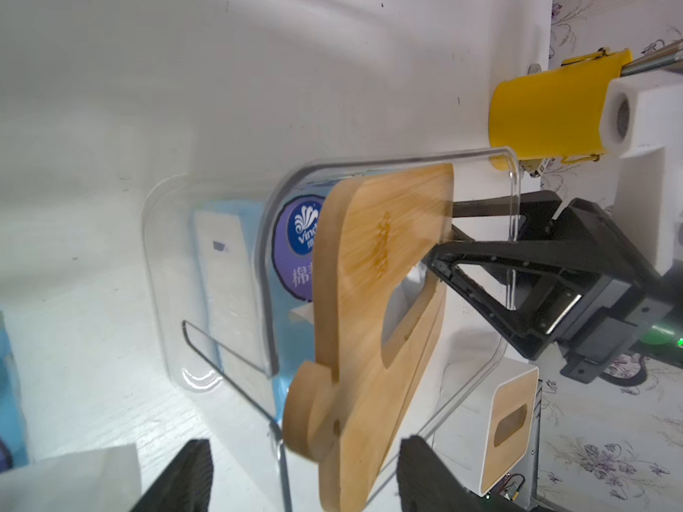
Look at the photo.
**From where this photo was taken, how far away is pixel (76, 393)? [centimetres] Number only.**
14.2

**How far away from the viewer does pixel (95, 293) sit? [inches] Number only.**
5.7

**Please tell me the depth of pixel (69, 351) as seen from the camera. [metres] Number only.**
0.139

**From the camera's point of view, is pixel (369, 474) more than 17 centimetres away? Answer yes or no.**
No.

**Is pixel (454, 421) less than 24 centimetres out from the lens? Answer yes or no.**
No.

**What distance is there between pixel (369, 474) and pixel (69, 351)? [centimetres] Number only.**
13.7

